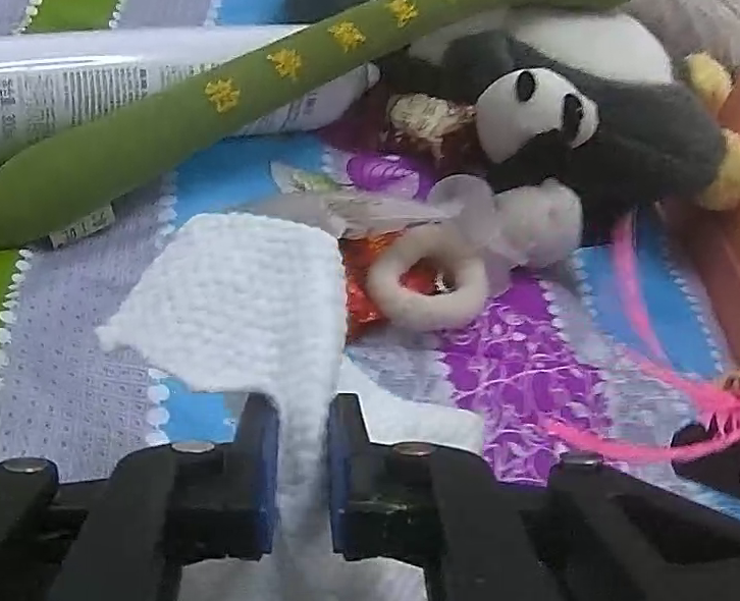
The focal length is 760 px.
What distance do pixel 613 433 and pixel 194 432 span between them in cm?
18.6

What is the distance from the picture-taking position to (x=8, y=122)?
297mm

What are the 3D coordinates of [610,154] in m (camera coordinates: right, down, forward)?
(0.136, -0.080, 0.408)

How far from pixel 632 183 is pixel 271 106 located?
0.213 m

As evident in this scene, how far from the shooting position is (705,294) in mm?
456

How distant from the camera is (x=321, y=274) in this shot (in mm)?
175

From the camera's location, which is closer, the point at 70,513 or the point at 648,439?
the point at 70,513

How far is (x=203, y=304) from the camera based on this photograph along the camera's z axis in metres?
0.173

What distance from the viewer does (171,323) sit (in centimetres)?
17.1

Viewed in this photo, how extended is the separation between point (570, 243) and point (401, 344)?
12.5cm

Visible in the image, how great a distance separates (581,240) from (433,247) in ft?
0.321

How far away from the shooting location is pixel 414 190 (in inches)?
16.35

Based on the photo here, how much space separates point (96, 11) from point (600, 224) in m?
0.320

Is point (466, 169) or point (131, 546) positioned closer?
point (131, 546)

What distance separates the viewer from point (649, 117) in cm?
41.5

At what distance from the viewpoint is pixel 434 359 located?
329mm

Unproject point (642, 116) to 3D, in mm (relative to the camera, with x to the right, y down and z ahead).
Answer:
(159, -103, 414)

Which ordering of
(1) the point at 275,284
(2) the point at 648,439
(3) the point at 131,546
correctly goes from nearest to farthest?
(3) the point at 131,546
(1) the point at 275,284
(2) the point at 648,439

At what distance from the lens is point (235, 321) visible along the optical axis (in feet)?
0.554

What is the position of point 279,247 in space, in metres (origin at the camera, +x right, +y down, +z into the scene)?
(-0.022, -0.013, 0.182)

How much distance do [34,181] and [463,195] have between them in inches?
7.61

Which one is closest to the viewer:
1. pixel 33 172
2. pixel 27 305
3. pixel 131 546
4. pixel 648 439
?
pixel 131 546
